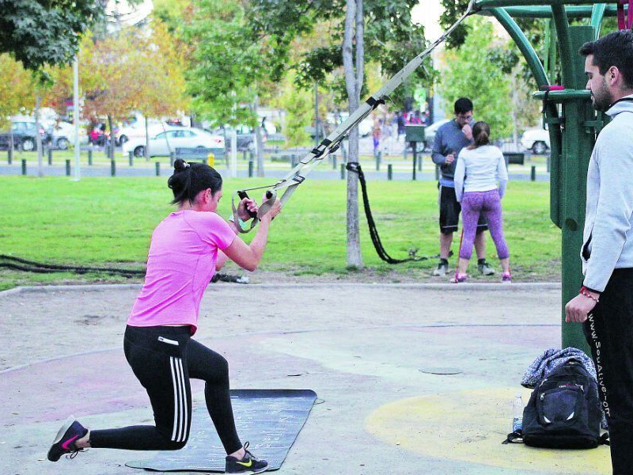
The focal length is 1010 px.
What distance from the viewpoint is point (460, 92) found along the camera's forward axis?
39.8m

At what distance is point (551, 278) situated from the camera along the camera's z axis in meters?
12.1

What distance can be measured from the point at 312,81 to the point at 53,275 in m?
4.24

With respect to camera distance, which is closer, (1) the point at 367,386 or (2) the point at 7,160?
(1) the point at 367,386

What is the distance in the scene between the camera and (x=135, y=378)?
281 inches

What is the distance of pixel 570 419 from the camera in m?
5.25

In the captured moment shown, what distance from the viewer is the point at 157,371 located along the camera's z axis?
4.53m

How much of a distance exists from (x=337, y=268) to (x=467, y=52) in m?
28.6

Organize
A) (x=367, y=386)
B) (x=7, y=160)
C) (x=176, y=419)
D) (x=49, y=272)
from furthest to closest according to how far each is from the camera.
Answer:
(x=7, y=160) > (x=49, y=272) > (x=367, y=386) > (x=176, y=419)

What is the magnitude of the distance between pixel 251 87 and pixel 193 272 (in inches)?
1061

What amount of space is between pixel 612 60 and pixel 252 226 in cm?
196

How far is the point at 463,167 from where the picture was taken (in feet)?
36.7

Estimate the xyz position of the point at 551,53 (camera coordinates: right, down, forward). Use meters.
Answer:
(1.46, -1.14, 6.27)

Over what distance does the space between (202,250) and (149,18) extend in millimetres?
50248

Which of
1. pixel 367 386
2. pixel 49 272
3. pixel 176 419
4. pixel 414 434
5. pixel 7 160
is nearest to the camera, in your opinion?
pixel 176 419

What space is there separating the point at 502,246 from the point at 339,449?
654 centimetres

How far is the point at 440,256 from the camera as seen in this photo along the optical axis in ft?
40.7

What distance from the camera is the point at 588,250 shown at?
413 centimetres

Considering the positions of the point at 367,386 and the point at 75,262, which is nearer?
the point at 367,386

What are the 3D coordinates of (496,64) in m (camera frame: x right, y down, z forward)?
(3.37, -3.24, 18.97)

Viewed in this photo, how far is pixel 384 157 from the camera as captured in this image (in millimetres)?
50627

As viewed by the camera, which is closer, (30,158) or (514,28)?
(514,28)

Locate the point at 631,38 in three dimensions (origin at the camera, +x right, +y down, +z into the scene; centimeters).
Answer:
(127, -80, 409)
